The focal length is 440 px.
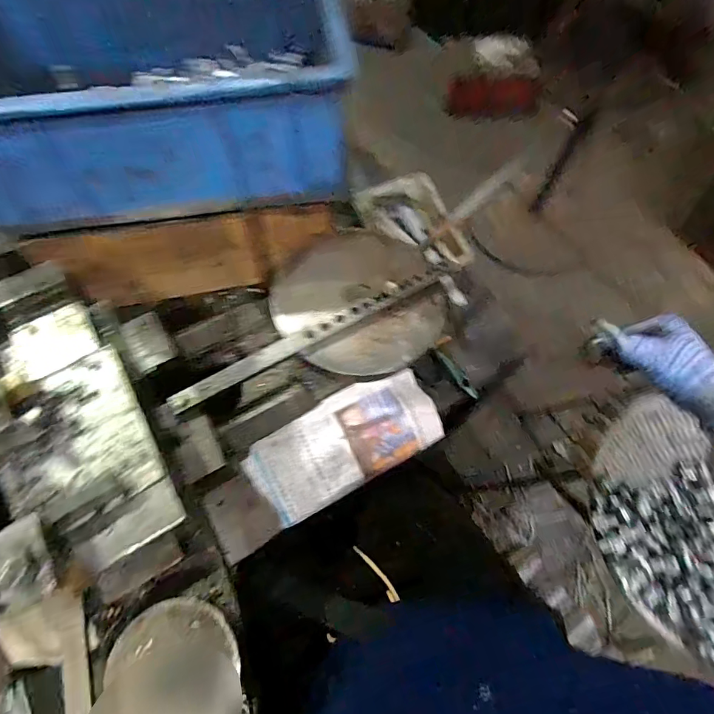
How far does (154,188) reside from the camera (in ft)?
1.528

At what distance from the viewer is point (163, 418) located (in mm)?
452

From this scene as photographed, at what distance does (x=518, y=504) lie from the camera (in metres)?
1.226

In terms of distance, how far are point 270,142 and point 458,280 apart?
0.335m

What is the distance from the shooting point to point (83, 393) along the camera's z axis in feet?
1.248

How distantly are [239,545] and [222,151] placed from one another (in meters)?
0.426

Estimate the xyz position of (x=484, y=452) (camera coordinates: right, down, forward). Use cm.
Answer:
(37.3, 27.7, 127.7)

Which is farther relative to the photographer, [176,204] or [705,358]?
[176,204]

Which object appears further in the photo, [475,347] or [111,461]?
[475,347]

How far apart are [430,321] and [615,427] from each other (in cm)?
38.4

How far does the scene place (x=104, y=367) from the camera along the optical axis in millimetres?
389

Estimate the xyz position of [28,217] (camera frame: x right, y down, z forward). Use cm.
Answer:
(-34.1, -14.5, 45.4)

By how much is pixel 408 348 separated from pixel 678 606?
469 mm

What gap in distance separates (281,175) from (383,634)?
500mm

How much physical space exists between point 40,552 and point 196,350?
0.784ft

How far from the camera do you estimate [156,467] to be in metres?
0.357

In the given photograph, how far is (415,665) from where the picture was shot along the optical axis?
44.1 cm

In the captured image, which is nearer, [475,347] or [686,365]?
[686,365]

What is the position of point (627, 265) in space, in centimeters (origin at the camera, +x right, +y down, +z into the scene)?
(97.4, -32.9, 157.4)

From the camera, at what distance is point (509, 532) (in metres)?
1.205

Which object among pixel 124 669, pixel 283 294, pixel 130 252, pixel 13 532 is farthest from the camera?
pixel 130 252

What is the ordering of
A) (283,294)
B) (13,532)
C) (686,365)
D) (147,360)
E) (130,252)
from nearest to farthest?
(13,532) → (686,365) → (147,360) → (283,294) → (130,252)

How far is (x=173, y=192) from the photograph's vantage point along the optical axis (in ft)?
1.554
